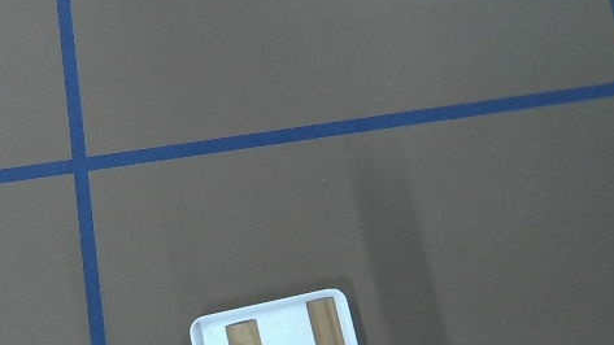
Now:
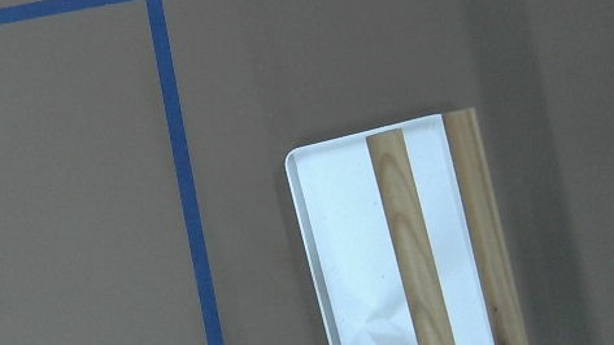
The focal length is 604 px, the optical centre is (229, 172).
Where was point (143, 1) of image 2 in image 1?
[71, 176]
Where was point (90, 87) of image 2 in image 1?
[16, 252]
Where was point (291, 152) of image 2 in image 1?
[197, 320]
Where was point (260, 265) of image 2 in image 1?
out of view
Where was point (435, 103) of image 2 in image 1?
[331, 276]
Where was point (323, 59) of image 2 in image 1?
[230, 233]
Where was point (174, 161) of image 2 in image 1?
[88, 324]
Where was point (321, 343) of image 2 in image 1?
out of view
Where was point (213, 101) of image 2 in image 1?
[128, 268]
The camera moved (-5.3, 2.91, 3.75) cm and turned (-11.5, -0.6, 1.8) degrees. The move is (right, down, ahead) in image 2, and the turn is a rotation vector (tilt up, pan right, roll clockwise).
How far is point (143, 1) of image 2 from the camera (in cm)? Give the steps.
Match in image 1: (71, 176)
Lens distortion: small
Without the rotation = (71, 176) rotated by (11.5, 0.6, -1.8) degrees = (73, 58)
Disparity in x = 73 - 143 = -70 px
Pixels from centre = 73 - 229 = -156 px
Depth = (focal length * move right - pixels from centre * move ahead) / disparity = (604 * (-5.3) - (-156) * 3.75) / (-70) = (-3201.2 - (-585)) / (-70) = -2616.2 / (-70) = 37.4 cm
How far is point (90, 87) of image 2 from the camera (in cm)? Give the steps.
Match in image 1: (16, 252)
Lens distortion: small
Without the rotation = (16, 252) rotated by (11.5, 0.6, -1.8) degrees = (25, 137)
Disparity in x = 25 - 90 = -65 px
Pixels from centre = 25 - 229 = -204 px
Depth = (focal length * move right - pixels from centre * move ahead) / disparity = (604 * (-5.3) - (-204) * 3.75) / (-65) = (-3201.2 - (-765)) / (-65) = -2436.2 / (-65) = 37.5 cm
